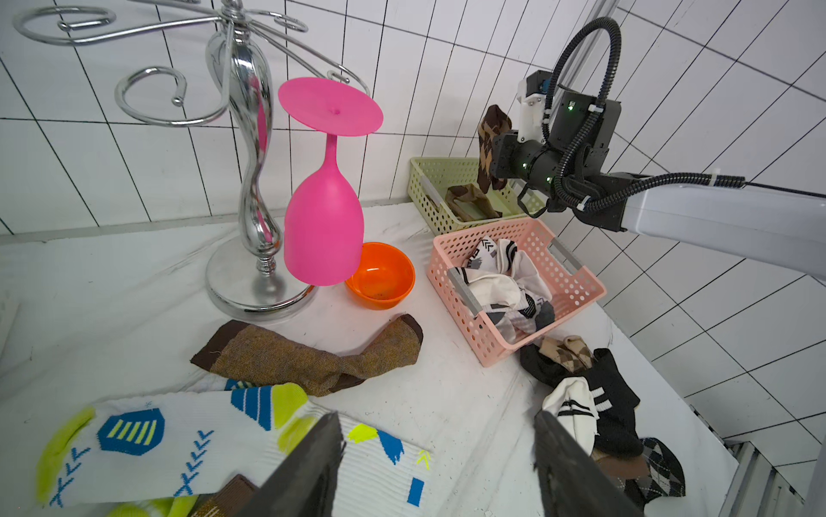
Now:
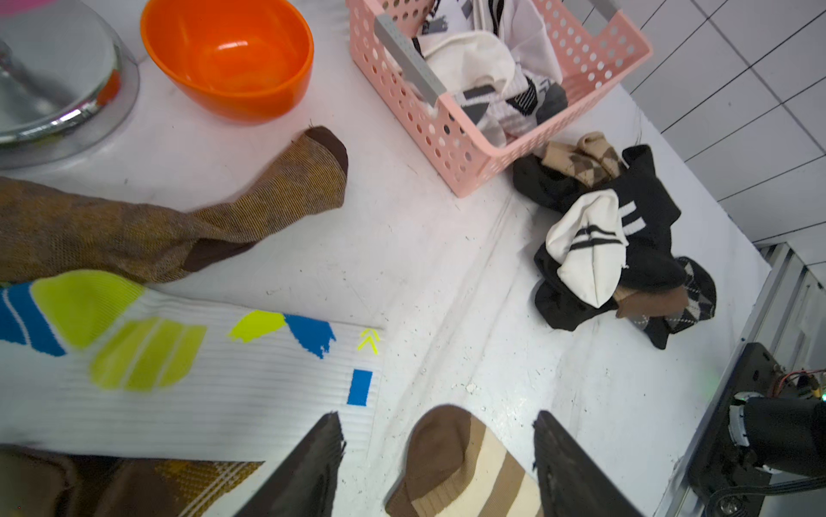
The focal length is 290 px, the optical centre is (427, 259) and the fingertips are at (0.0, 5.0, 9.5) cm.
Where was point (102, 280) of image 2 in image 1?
[297, 390]
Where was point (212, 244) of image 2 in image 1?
[347, 377]
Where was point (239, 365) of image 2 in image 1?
[350, 457]
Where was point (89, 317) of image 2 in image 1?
[287, 411]
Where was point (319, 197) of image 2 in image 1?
[405, 357]
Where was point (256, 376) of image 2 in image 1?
[358, 467]
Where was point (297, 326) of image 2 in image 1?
[384, 439]
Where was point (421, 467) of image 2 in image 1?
out of view
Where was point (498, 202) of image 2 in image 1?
[510, 373]
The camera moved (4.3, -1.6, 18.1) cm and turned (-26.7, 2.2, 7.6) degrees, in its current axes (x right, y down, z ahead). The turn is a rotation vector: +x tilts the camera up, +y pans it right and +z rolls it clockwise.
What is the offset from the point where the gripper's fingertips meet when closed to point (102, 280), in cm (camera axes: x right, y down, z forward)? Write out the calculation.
Match in image 1: (297, 390)
Lens distortion: small
Without the rotation = (297, 390) rotated by (26.7, -2.2, -7.6) degrees = (306, 263)
Shift in x = 306 − 102 = 204 px
Pixels from centre = 306 − 427 = -121 px
Depth = (focal length × move right − pixels from centre × move ahead) / shift = (290 × 4.3 − (-121) × 18.1) / 204 = (1247 − (-2190.1)) / 204 = 3437.1 / 204 = 16.8 cm
Right of the camera = (x − centre x) × depth / focal length = (102 − 427) × 16.8 / 290 = -18.8 cm
Down from the camera = (y − centre y) × depth / focal length = (280 − 259) × 16.8 / 290 = 1.2 cm
From the fingertips = (right, down, depth) − fingertips = (-18.8, 1.2, 16.8) − (0.0, 5.0, 9.5) = (-18.8, -3.8, 7.3) cm
If I closed now, would that point be between the fingertips? no
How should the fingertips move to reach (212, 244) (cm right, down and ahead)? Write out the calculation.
Match in image 1: (347, 377)
Lens distortion: small
Without the rotation = (347, 377) rotated by (26.7, -2.2, -7.6) degrees = (348, 246)
Shift in x = 348 − 212 = 136 px
Pixels from centre = 348 − 427 = -79 px
Depth = (focal length × move right − pixels from centre × move ahead) / shift = (290 × 4.3 − (-79) × 18.1) / 136 = (1247 − (-1429.9)) / 136 = 2676.9 / 136 = 19.7 cm
Right of the camera = (x − centre x) × depth / focal length = (212 − 427) × 19.7 / 290 = -14.6 cm
Down from the camera = (y − centre y) × depth / focal length = (244 − 259) × 19.7 / 290 = -1.0 cm
From the fingertips = (right, down, depth) − fingertips = (-14.6, -1.0, 19.7) − (0.0, 5.0, 9.5) = (-14.6, -6.0, 10.2) cm
If I closed now, would that point be between the fingertips? no
